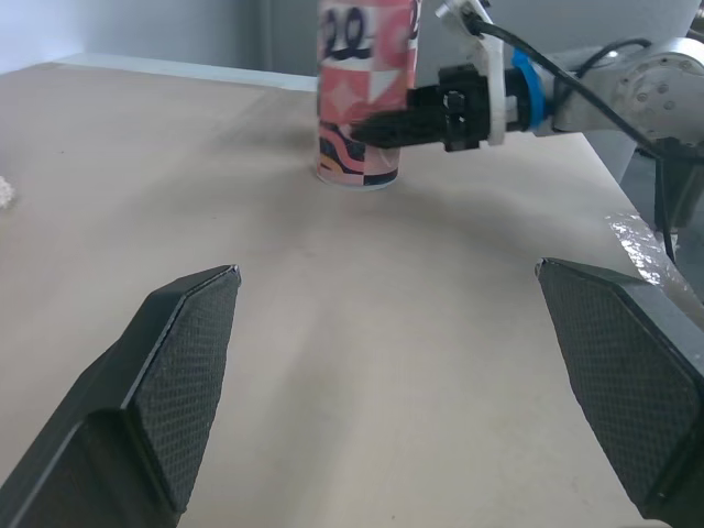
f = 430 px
Q: distance between the held tube at pixel (366, 99) and the surface at (397, 334)? 178 millimetres
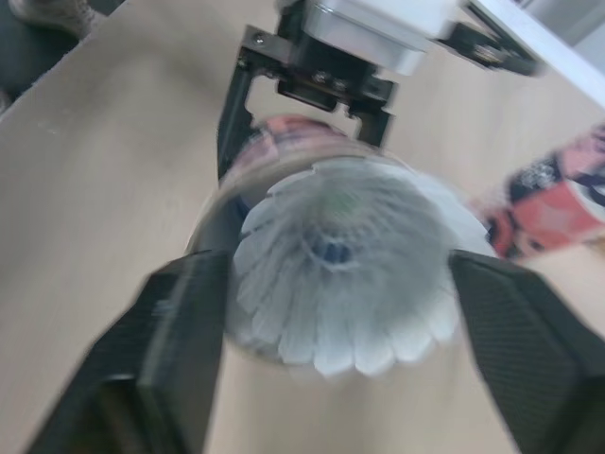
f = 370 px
Q: distance between the surface at (519, 323) and the white shuttlecock at pixel (339, 265)? 60 millimetres
